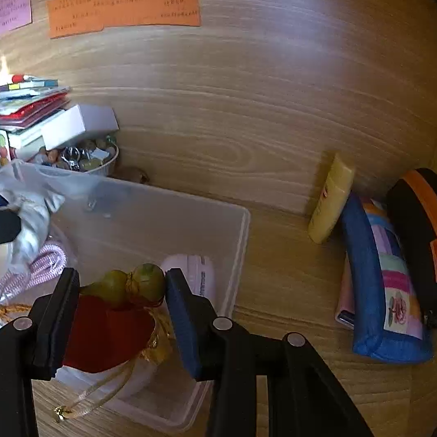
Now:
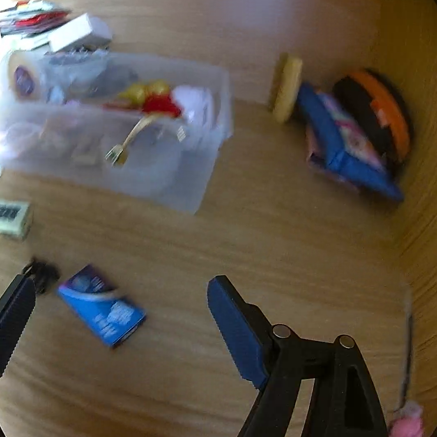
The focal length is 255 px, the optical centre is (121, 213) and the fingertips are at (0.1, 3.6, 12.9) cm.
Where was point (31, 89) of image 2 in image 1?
out of view
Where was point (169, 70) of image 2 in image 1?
[174, 203]
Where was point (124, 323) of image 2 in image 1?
out of view
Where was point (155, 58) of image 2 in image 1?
[155, 189]
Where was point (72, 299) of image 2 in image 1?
out of view
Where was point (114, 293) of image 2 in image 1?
out of view
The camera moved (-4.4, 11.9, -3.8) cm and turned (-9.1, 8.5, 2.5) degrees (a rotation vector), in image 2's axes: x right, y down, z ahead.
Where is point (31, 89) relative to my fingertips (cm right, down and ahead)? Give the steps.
Same point in image 1: out of view, so can't triangulate
Depth by eye ≈ 19.6 cm
Right of the camera ≈ -7.9 cm
Down from the camera ≈ -11.0 cm
From the fingertips = (right, down, depth) − fingertips = (-7.9, -11.0, 19.6) − (0.1, 3.6, 12.9) = (-8.0, -14.6, 6.7) cm
Between the fingers? no
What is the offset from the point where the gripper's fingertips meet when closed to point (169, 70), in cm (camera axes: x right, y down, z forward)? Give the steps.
Same point in image 1: (174, 203)
Lens distortion: too large to triangulate
Depth by eye ≈ 24.8 cm
Right of the camera ≈ 5.4 cm
Down from the camera ≈ -16.0 cm
From the fingertips = (right, down, depth) − fingertips = (5.4, -16.0, 24.8) − (0.1, 3.6, 12.9) = (5.3, -19.6, 11.9) cm
Between the fingers? no
